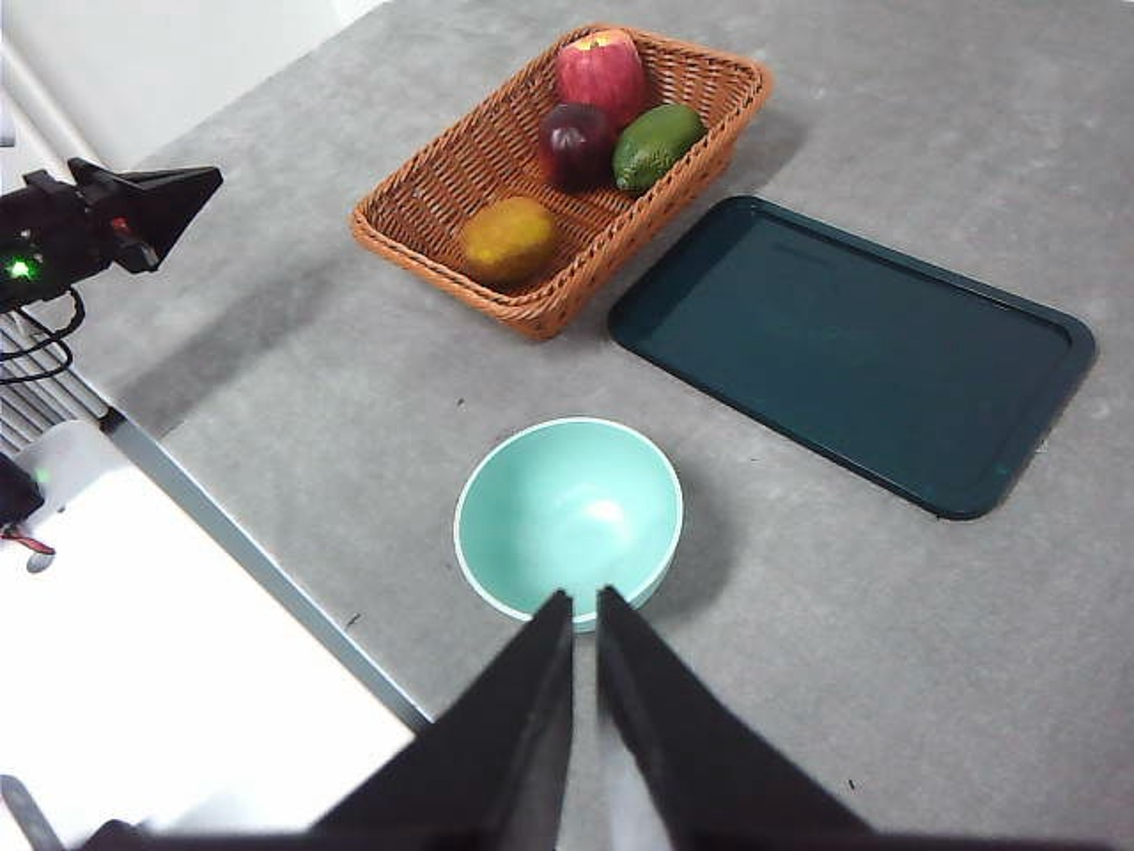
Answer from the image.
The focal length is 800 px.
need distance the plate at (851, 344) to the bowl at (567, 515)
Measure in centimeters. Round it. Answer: 21 centimeters
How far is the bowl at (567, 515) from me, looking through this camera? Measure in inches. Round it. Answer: 18 inches
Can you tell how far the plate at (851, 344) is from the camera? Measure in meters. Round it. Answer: 0.50 meters
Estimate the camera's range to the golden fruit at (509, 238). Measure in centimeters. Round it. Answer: 54 centimeters
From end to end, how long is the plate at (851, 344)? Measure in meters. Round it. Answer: 0.27 meters
